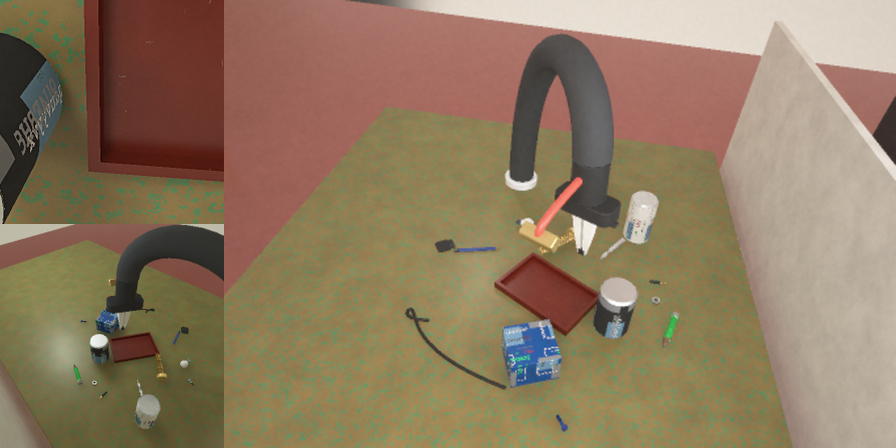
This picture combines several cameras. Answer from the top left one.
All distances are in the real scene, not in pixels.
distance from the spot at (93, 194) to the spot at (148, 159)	5.3cm.
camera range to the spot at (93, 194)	32.7cm.
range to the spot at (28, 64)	26.2cm.
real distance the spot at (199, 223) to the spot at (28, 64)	15.7cm.
